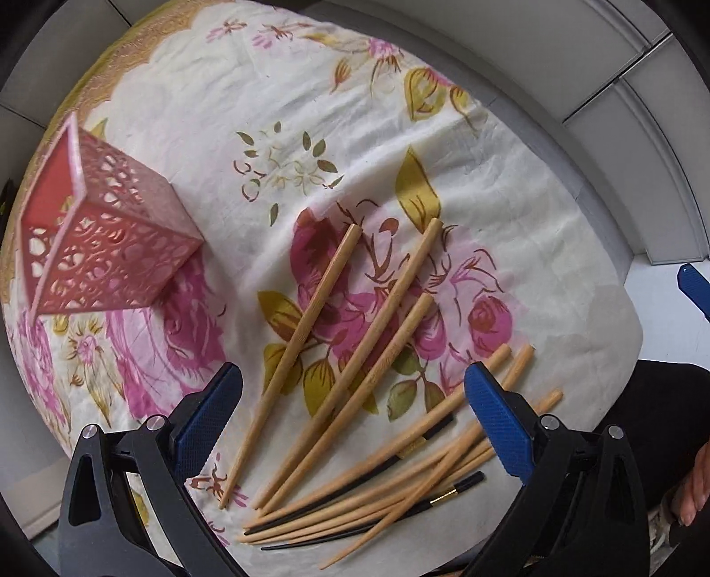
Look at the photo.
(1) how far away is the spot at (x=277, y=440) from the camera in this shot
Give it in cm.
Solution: 15.2 cm
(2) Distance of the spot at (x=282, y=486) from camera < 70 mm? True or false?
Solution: false
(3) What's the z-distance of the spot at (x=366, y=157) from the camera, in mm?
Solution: 149 mm
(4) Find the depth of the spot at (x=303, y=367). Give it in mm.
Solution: 152 mm
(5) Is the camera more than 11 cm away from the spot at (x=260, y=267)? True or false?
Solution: true
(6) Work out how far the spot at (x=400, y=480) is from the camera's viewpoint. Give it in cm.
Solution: 14.5 cm
